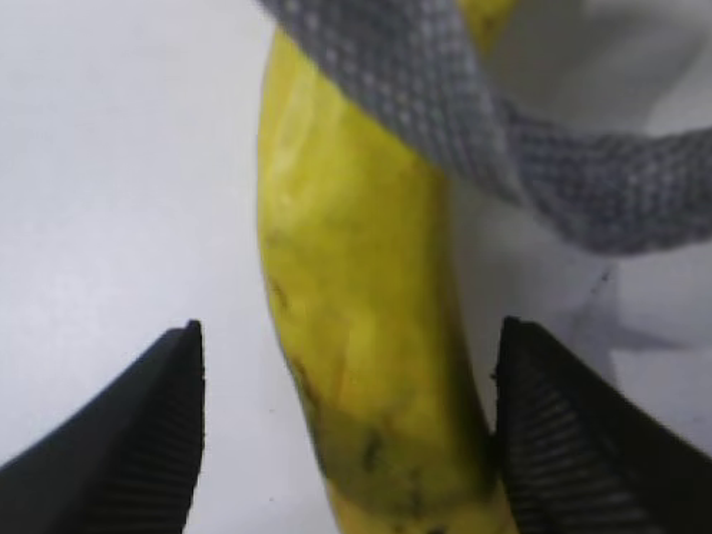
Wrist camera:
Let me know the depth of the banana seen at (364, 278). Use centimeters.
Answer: 9.9 cm.
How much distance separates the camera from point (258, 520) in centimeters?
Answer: 16.8 cm.
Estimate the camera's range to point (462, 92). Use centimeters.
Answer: 7.7 cm.
